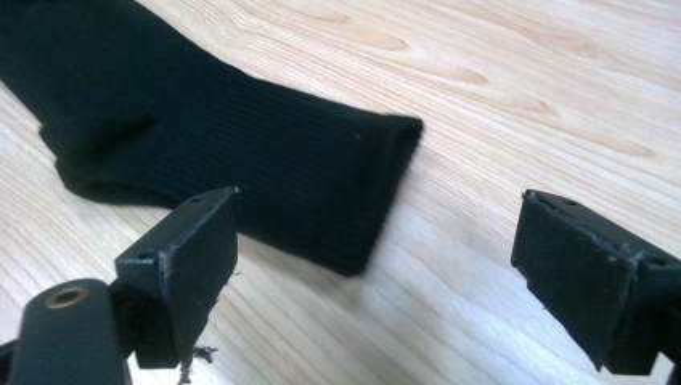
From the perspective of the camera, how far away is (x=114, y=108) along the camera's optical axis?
16.9cm

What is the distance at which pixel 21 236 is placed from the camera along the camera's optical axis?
144 mm

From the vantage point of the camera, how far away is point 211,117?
0.170 meters

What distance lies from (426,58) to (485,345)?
6.00 inches

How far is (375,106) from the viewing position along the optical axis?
0.181m

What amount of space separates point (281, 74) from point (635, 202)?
0.595 feet

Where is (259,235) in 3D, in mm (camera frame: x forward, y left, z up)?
(142, 33, -17)

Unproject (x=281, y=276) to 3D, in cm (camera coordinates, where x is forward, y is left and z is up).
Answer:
(13.6, 2.3, -3.3)

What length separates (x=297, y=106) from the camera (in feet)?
0.564

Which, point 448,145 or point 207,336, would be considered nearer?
point 207,336

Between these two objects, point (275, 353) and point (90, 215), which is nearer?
point (275, 353)

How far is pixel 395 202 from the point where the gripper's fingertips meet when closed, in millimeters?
43

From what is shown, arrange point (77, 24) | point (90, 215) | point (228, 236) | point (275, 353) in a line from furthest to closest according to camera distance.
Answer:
1. point (77, 24)
2. point (90, 215)
3. point (275, 353)
4. point (228, 236)

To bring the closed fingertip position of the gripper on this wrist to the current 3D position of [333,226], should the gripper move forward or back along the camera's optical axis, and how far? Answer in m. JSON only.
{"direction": "forward", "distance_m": 0.029}

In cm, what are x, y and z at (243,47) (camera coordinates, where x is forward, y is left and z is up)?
(20.5, 5.7, 8.5)

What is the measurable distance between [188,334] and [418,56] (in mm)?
185

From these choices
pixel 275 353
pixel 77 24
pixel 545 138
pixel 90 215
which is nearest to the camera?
pixel 275 353

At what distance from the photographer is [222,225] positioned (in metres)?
0.088

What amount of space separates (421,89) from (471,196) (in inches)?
2.68

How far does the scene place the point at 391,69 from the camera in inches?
7.69

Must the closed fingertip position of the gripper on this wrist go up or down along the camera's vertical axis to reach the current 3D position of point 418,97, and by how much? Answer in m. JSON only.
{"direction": "up", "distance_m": 0.057}

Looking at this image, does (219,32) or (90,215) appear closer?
(90,215)

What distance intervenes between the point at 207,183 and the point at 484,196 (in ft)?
0.393

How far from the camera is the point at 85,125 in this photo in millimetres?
161

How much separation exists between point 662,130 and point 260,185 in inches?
7.84

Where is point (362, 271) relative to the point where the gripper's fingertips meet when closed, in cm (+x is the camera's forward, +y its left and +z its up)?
(2.4, 0.0, -2.5)

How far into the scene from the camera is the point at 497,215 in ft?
0.490
